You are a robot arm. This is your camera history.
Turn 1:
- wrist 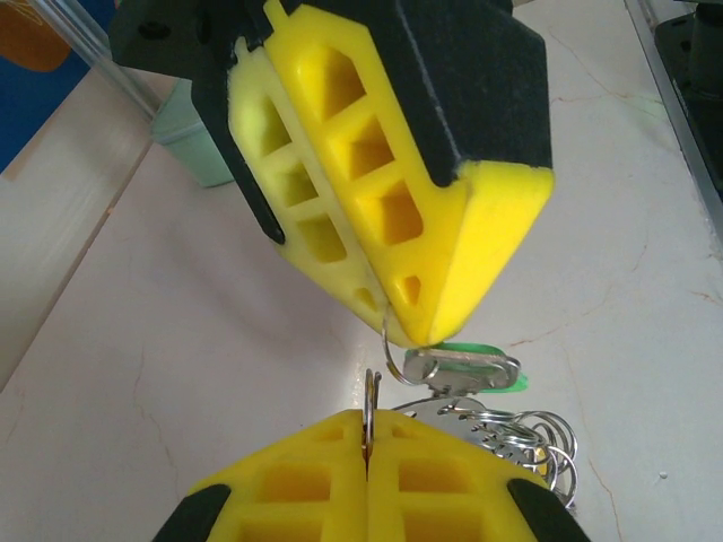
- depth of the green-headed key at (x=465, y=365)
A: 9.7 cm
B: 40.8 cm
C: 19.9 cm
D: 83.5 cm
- A
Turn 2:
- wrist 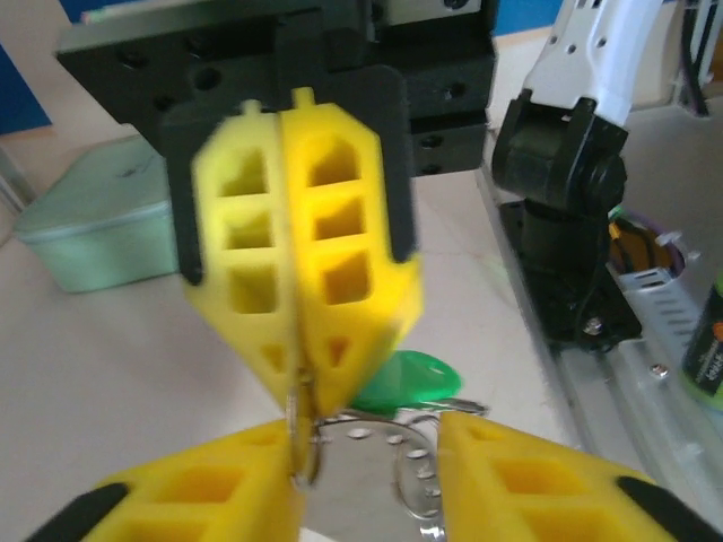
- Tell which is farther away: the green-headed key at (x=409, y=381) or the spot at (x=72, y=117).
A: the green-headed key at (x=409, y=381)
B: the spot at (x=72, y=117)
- B
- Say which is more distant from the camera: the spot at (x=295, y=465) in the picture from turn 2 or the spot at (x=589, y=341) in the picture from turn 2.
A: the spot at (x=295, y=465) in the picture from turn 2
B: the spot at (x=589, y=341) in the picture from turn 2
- B
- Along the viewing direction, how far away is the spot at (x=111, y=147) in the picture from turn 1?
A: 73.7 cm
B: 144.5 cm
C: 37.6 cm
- A
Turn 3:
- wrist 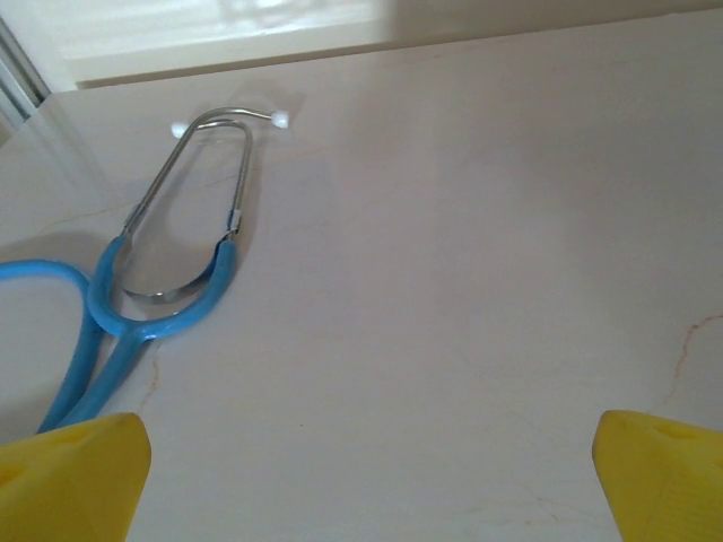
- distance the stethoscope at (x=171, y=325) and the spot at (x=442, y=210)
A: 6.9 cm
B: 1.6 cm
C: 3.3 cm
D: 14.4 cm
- D
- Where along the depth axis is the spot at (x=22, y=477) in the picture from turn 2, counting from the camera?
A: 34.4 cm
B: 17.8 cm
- A
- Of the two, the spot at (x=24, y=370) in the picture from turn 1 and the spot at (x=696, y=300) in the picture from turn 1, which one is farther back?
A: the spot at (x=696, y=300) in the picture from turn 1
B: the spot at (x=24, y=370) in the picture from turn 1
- B
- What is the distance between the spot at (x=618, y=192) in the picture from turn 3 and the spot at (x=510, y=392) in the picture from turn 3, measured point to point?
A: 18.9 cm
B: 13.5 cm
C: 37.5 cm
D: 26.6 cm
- B
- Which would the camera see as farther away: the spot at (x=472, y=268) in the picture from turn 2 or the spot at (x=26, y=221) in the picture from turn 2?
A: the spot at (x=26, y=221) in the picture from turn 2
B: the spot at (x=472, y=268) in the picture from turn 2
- A
